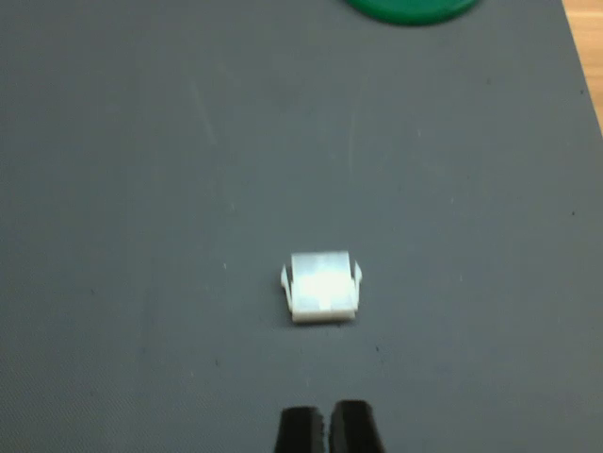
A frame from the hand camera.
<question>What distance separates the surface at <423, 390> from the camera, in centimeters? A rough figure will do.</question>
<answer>About 21 cm.</answer>
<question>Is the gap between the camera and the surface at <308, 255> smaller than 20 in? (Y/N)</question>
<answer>Y.</answer>
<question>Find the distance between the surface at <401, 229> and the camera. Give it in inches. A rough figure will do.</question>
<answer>About 10 in.</answer>
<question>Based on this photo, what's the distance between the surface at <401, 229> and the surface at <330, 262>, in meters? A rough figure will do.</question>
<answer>About 0.04 m.</answer>
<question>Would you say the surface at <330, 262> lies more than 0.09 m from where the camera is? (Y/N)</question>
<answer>Y.</answer>
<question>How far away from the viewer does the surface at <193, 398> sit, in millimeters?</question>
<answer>About 209 mm.</answer>
